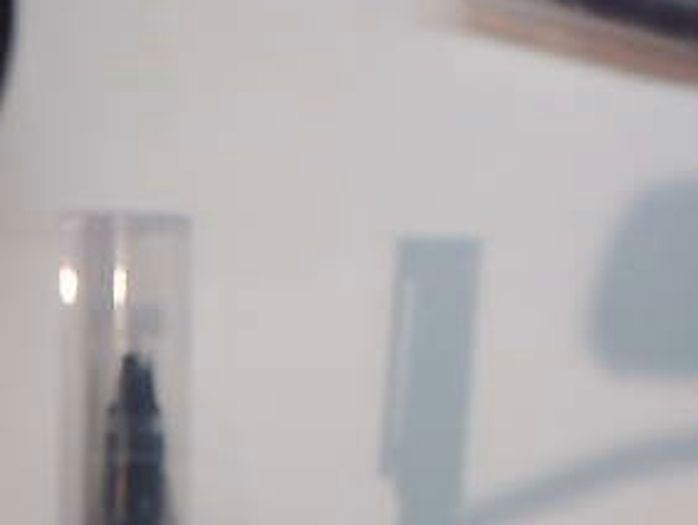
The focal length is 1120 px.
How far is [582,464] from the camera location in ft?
0.52

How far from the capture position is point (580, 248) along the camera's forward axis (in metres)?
0.16

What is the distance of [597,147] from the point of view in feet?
0.54

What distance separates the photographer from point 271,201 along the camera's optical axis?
0.19 m

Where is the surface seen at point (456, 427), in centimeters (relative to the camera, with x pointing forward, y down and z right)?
(16.6, 2.4, 1.6)

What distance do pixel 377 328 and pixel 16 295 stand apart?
0.252ft

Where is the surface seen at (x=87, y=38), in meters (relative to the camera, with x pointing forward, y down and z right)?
(0.214, -0.043, -0.050)

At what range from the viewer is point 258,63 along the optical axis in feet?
0.64

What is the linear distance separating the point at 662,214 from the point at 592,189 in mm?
10

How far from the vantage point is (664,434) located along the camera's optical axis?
0.503 feet

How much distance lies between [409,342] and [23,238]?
8.4 centimetres

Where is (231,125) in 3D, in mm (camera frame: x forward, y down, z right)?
(195, -24, -20)

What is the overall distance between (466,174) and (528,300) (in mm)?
22

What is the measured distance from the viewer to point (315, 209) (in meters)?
0.18

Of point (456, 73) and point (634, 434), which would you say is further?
point (456, 73)

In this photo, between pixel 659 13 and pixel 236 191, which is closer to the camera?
pixel 659 13

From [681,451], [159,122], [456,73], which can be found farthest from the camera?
[159,122]

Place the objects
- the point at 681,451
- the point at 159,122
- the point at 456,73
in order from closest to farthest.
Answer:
1. the point at 681,451
2. the point at 456,73
3. the point at 159,122

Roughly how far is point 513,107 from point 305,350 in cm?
4.9

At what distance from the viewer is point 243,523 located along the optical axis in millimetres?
178

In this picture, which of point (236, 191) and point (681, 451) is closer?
point (681, 451)

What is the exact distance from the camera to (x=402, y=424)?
17.0 centimetres

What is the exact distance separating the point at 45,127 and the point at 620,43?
10.8 centimetres
